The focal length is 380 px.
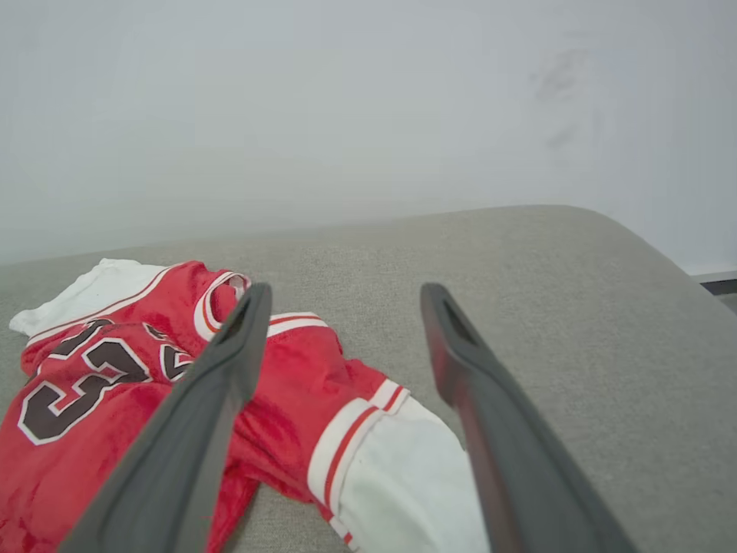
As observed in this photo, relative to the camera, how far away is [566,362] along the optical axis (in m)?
0.272

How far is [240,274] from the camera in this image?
36.9 cm

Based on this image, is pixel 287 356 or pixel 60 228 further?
pixel 60 228

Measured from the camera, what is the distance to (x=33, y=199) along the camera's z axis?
582 millimetres

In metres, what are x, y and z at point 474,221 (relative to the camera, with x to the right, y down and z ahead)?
(0.122, -0.065, 0.447)

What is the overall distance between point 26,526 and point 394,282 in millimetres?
290

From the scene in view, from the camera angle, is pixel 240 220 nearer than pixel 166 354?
No

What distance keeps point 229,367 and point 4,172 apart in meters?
0.768

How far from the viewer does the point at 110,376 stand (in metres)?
0.223

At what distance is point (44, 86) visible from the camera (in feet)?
1.610

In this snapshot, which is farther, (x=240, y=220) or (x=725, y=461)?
(x=240, y=220)

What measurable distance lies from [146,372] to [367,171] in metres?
0.463

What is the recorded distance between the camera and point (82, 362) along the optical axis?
218mm

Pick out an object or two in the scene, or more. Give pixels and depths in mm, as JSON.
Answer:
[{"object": "garment", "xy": [158, 383], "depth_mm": 220}]

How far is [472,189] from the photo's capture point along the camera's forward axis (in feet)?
2.079

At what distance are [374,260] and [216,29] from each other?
1.275ft

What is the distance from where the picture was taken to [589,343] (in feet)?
0.934

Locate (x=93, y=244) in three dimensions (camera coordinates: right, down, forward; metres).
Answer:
(-0.500, -0.058, 0.636)
